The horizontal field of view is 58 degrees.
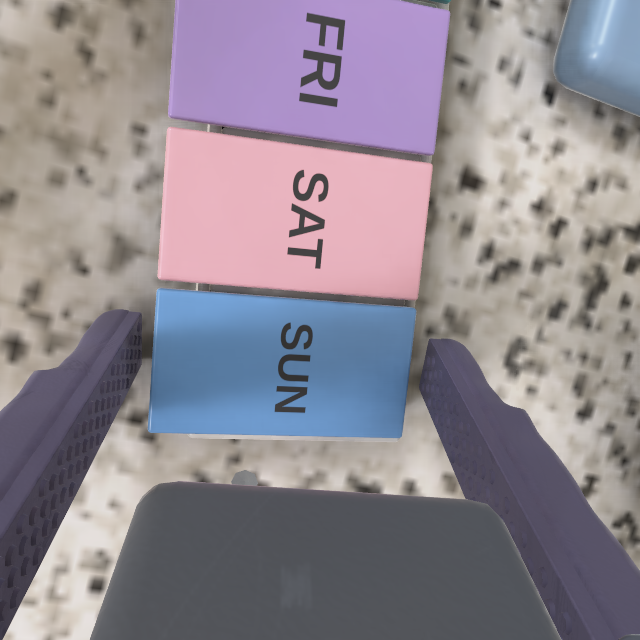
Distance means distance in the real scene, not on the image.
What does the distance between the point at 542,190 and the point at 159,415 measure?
140 millimetres

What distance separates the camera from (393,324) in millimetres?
158

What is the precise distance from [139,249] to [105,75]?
4.8 cm

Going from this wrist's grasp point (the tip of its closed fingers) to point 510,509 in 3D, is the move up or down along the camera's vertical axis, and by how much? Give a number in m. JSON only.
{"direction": "down", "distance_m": 0.026}

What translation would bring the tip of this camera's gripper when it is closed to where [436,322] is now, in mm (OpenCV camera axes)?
(48, -8, 23)

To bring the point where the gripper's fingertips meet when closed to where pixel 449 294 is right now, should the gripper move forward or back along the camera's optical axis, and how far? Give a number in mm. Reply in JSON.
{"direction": "forward", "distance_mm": 22}

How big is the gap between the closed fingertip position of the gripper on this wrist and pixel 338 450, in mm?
42

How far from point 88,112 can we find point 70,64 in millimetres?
13

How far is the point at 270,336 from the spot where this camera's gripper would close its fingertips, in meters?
0.018

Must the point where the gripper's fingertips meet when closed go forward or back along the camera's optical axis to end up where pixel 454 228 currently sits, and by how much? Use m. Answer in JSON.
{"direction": "forward", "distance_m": 0.020}

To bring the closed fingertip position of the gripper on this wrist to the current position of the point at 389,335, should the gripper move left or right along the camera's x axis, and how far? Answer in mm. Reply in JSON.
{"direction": "right", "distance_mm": 29}

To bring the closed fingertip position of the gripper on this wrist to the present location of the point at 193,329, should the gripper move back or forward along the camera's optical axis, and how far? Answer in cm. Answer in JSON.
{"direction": "back", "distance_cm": 2.2}

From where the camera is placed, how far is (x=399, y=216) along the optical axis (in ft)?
0.507

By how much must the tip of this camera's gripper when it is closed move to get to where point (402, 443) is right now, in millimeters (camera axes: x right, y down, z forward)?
(37, 32, 25)

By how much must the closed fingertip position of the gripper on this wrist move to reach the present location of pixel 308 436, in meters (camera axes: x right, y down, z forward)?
(0.007, 0.023, -0.008)

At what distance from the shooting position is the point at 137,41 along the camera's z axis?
0.525 feet

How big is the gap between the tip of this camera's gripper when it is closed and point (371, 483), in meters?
0.058

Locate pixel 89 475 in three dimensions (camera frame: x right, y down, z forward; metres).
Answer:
(-0.068, 0.046, 0.172)

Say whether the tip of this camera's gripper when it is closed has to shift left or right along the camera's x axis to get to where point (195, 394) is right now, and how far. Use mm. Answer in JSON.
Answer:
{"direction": "left", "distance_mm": 22}

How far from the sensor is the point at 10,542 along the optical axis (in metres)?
0.085
